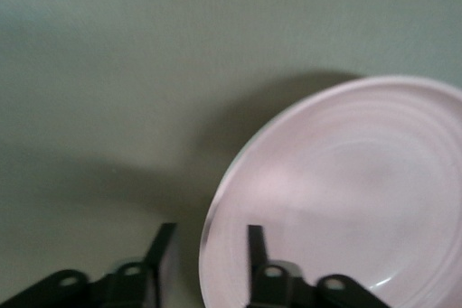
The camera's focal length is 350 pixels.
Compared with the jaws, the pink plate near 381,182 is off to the right.
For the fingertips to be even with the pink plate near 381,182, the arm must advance 0.043 m.
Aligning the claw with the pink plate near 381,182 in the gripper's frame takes 0.098 m to the right and 0.025 m up.
